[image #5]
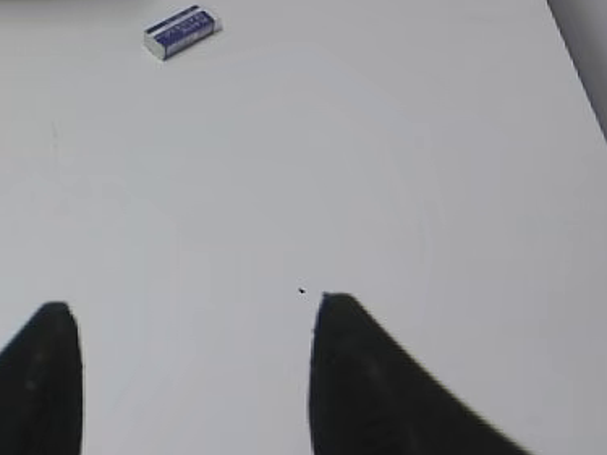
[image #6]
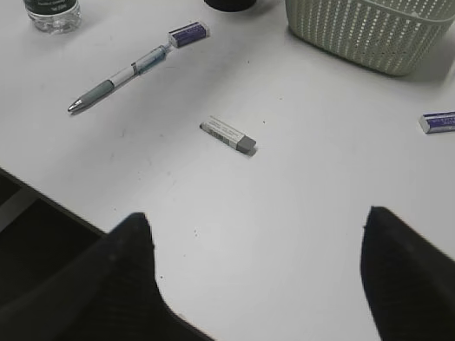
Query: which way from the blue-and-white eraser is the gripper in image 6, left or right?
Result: left
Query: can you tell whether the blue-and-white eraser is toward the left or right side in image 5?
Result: left
